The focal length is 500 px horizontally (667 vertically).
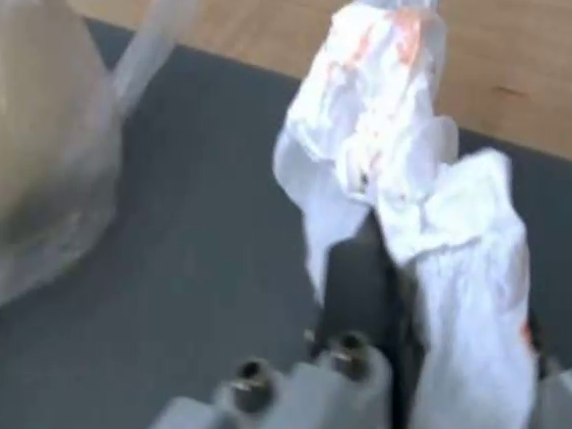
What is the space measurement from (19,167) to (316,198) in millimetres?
70

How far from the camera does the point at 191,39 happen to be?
210 millimetres

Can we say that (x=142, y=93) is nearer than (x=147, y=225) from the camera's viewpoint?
No

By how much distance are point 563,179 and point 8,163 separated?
150 millimetres

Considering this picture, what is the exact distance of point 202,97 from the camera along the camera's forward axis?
17.9 centimetres

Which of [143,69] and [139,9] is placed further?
[139,9]

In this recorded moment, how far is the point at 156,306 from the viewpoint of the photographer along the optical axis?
0.437ft

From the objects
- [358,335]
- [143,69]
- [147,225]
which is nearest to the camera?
[358,335]

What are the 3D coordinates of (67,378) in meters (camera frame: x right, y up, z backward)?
(-0.051, -0.029, -0.125)

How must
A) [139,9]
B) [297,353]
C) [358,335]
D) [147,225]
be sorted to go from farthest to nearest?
[139,9] > [147,225] > [297,353] > [358,335]

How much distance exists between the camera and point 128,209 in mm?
153

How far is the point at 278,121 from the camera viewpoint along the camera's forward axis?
168 millimetres

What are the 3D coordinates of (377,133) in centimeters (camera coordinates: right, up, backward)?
(2.0, 1.3, -10.5)

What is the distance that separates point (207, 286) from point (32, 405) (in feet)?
0.143

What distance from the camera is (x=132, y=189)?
15.8 cm

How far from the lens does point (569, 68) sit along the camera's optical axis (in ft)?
0.578

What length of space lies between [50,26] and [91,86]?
14 millimetres

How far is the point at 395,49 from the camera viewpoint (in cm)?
10.9

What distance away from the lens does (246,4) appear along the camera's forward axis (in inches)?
8.75

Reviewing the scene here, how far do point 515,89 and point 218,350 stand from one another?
126 millimetres

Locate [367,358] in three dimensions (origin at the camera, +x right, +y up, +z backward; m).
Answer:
(0.014, -0.018, -0.081)

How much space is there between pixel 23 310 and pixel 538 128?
0.159 metres

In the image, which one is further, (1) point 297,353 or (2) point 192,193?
(2) point 192,193
